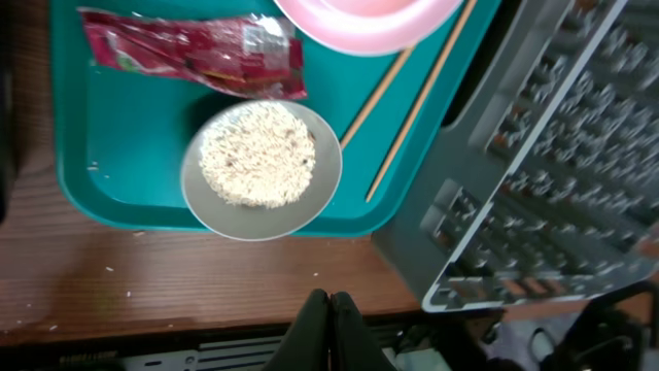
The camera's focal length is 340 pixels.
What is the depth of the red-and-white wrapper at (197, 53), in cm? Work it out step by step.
Physical span ≈ 13.0 cm
Edges: (91, 48), (302, 59)
Span in the image = sqrt((302 - 91)^2 + (59 - 48)^2) = 211 px
Depth = focal length * physical span / span in the image = 340 * 13.0 / 211 = 20.9 cm
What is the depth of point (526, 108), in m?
0.263
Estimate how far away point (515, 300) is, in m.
0.421
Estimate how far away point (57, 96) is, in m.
0.202
